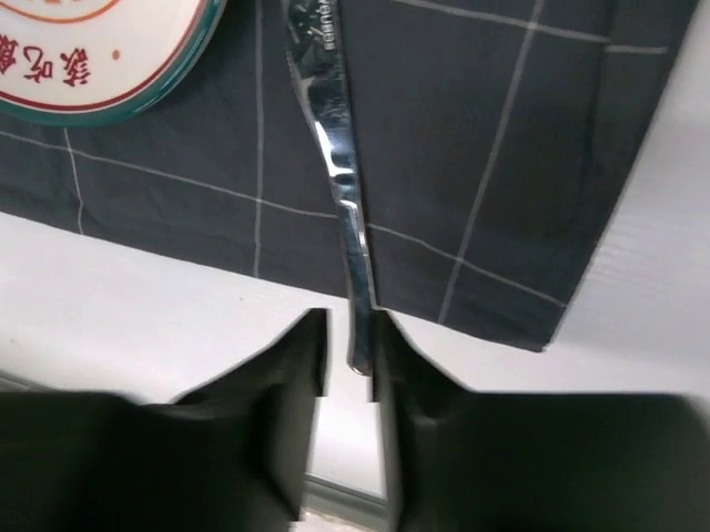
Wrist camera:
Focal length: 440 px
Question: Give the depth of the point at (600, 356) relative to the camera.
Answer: 20.4 cm

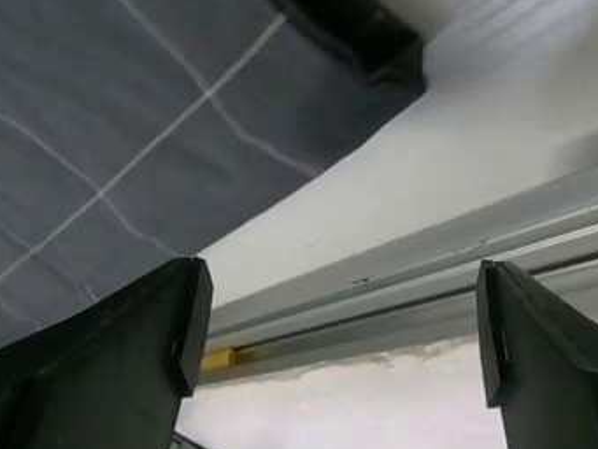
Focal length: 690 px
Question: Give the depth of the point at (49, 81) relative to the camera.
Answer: 20.8 cm

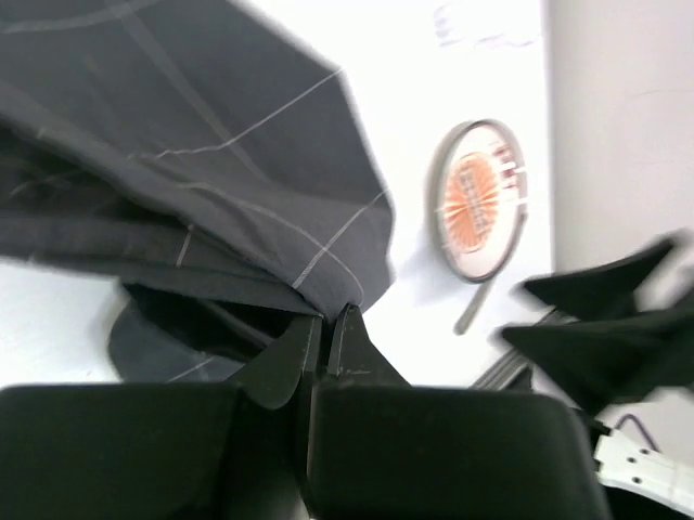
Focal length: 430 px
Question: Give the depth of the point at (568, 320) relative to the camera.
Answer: 35.9 cm

